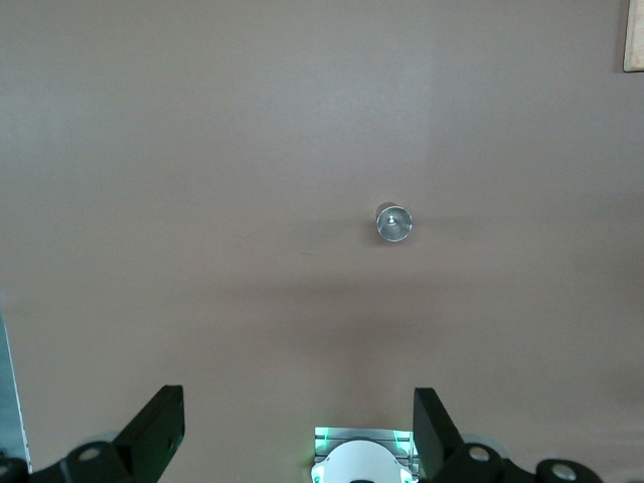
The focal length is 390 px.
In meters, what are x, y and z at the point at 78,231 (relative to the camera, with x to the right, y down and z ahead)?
(-0.436, -0.025, 0.684)

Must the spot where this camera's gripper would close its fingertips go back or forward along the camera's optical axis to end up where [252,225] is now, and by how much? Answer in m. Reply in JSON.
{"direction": "forward", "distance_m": 0.498}

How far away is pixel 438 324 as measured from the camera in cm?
67.7

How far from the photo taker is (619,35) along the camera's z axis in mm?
569

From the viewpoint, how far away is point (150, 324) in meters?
0.71

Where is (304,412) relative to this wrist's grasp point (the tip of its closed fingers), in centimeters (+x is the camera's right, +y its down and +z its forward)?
(-2.9, 24.8, 56.3)

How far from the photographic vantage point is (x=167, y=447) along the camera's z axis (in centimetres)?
13.4

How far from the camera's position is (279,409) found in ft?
2.39

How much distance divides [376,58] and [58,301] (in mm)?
702

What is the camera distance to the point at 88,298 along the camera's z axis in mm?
709

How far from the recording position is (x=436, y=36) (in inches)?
23.04

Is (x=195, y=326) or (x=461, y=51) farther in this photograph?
(x=195, y=326)

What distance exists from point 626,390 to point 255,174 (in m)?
0.74

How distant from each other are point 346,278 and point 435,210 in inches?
7.29

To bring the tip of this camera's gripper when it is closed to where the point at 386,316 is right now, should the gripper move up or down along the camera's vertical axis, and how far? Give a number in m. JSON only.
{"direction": "down", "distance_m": 0.061}

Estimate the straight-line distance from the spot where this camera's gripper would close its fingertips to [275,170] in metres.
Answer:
0.52

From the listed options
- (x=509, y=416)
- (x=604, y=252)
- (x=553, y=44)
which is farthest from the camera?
(x=509, y=416)

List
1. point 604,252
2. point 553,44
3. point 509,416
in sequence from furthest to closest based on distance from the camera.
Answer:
1. point 509,416
2. point 604,252
3. point 553,44

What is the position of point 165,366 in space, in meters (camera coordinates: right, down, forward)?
(-0.300, 0.226, 0.727)

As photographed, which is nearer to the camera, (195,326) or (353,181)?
(353,181)

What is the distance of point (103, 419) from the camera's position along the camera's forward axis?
0.76 m

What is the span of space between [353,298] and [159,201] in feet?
1.22

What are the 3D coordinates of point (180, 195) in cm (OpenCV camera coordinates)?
(-24.6, -8.5, 65.9)

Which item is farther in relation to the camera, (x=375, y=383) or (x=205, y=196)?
(x=375, y=383)

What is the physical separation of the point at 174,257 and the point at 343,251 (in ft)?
0.97

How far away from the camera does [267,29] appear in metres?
0.60

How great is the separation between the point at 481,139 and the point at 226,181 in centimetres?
41.6
